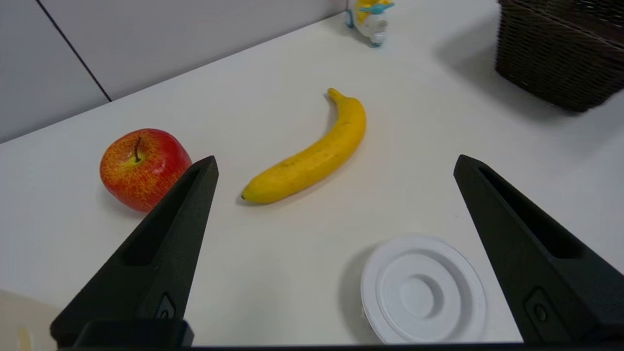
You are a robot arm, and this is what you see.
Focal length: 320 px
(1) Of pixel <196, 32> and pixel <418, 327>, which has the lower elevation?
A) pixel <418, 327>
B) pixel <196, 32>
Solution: A)
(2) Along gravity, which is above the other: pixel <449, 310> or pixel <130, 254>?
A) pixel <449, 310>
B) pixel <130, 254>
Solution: B)
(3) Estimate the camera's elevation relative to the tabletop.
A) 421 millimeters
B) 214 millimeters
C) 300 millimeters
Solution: C)
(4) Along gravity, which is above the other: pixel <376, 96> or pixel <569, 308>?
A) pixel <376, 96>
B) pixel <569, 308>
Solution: B)
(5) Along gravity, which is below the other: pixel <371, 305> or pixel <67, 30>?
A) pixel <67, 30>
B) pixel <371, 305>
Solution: B)
